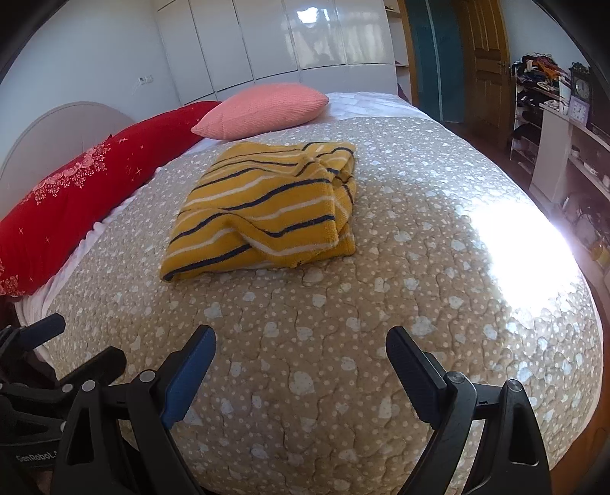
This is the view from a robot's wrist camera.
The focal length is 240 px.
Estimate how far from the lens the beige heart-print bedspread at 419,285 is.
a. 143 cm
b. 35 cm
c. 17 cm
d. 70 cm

c. 17 cm

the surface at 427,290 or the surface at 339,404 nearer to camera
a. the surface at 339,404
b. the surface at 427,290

a. the surface at 339,404

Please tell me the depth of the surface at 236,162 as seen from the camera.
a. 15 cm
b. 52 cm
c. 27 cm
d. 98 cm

c. 27 cm

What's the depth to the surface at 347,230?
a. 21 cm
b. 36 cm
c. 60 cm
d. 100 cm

a. 21 cm

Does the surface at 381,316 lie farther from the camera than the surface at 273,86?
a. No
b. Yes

a. No

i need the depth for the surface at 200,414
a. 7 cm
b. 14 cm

b. 14 cm

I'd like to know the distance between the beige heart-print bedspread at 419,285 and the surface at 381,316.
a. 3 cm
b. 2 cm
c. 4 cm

c. 4 cm

